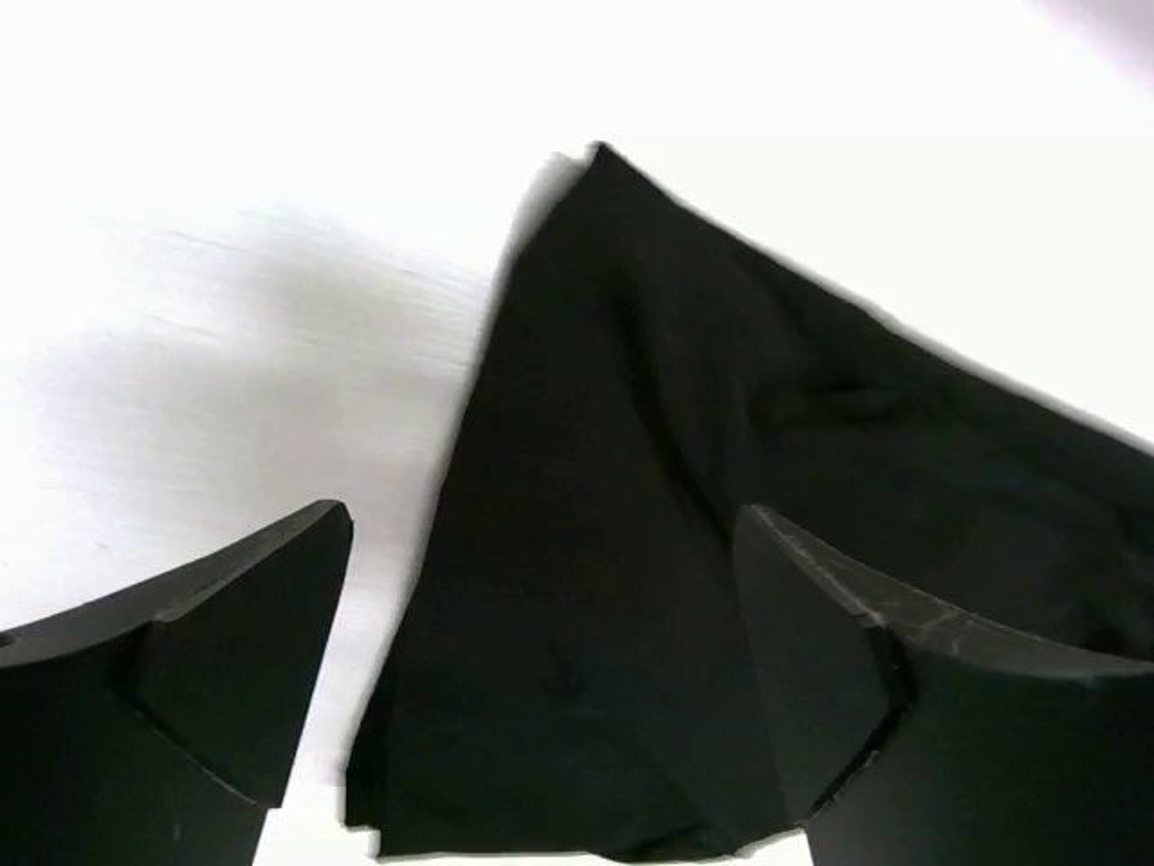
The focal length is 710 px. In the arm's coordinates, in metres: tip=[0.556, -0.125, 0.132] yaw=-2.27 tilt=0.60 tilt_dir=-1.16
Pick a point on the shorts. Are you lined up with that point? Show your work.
Shorts: at (631, 359)
Going straight down, the gripper lands at: (456, 380)
Gap right in the picture ≈ 0.066 m
Gap up in the picture ≈ 0.004 m
Picture right, in the arm's axes = (cos(yaw), sin(yaw)) = (cos(-2.27), sin(-2.27)) = (-0.644, -0.765)
Picture up, in the arm's axes = (-sin(yaw), cos(yaw)) = (0.765, -0.644)
Move = gap right × picture right + gap up × picture up = 0.066 × (-0.644, -0.765) + 0.004 × (0.765, -0.644) = (-0.039, -0.053) m
Target = tip + move = (0.556, -0.125) + (-0.039, -0.053) = (0.517, -0.178) m
Distance to move = √((-0.039)² + (-0.053)²) = 0.066 m
Lined up (within 0.02 m)? 0.066 ≥ 0.02, so no
